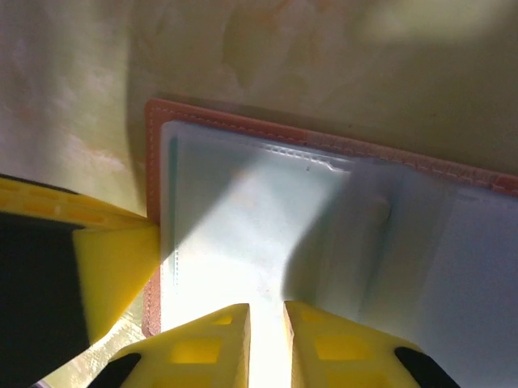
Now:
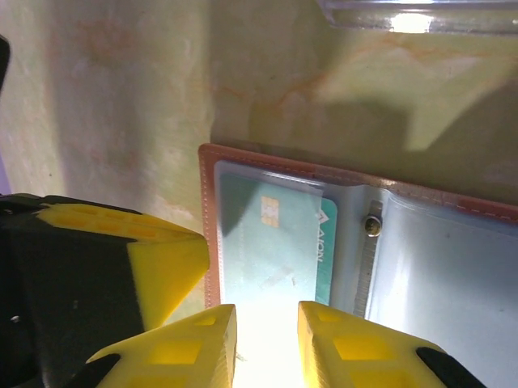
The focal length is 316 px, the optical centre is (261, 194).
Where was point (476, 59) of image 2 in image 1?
out of view
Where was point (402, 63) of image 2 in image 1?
out of view
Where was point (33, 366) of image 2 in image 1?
moved
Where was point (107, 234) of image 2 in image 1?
moved
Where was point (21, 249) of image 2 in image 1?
out of view
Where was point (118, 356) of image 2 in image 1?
on the gripper
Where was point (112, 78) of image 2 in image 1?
out of view
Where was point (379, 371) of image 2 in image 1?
on the gripper
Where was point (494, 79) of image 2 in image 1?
out of view
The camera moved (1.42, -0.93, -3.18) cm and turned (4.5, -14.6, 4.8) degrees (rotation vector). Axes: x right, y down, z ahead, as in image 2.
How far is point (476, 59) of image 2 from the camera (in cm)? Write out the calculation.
Match in image 1: out of view, so can't triangulate
Depth by eye ~ 7.4 cm
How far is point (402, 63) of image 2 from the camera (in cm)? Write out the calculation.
Match in image 1: out of view, so can't triangulate
Depth by eye ~ 8.4 cm
